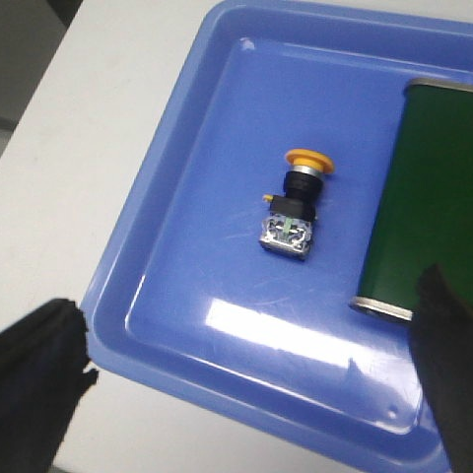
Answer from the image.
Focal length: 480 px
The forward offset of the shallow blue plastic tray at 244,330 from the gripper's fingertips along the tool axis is 0.202 metres.
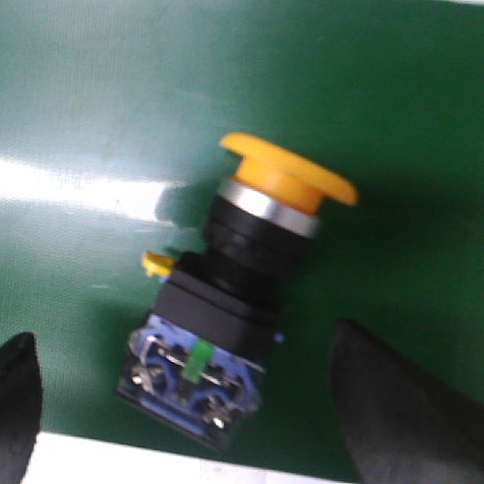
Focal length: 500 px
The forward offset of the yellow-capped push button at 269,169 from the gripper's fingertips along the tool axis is 0.021 metres.
